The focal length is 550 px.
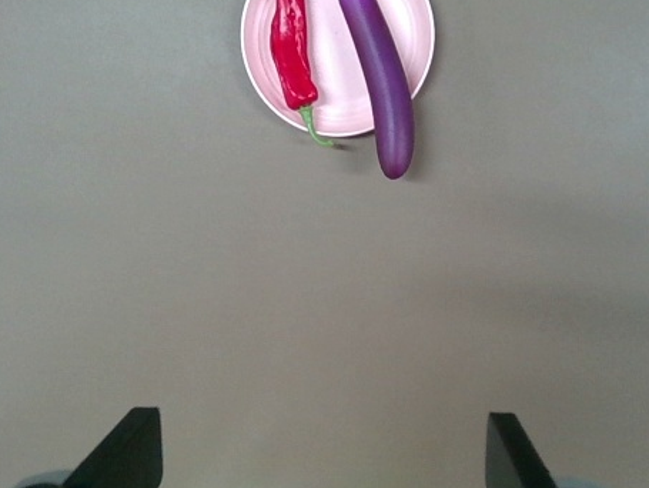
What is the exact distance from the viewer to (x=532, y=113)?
0.576m

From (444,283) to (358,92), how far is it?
235mm

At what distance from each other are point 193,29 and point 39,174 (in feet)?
0.817

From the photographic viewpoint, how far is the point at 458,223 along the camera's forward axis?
613mm

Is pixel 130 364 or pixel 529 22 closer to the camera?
pixel 529 22

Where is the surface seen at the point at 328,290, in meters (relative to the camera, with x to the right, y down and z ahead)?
(0.006, 0.054, 0.650)

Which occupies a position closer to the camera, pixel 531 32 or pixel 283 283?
pixel 531 32

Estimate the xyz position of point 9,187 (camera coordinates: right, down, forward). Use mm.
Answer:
(-368, -66, 666)

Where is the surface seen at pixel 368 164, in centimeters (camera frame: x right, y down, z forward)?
(4.9, -8.8, 61.0)

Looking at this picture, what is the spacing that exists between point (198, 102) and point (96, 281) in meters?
0.252

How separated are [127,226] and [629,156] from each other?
1.872 ft

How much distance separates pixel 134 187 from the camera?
0.648 m

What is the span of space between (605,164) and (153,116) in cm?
50.0

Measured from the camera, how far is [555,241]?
60.5 cm

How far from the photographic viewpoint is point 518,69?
568 millimetres

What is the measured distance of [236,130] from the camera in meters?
0.618

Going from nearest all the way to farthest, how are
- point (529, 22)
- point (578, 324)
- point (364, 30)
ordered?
1. point (364, 30)
2. point (529, 22)
3. point (578, 324)

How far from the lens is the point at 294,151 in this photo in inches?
24.27

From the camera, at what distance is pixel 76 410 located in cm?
72.9

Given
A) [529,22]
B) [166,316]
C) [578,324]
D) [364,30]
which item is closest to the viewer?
[364,30]

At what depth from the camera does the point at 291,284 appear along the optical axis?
654 millimetres

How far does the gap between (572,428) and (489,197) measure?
305mm
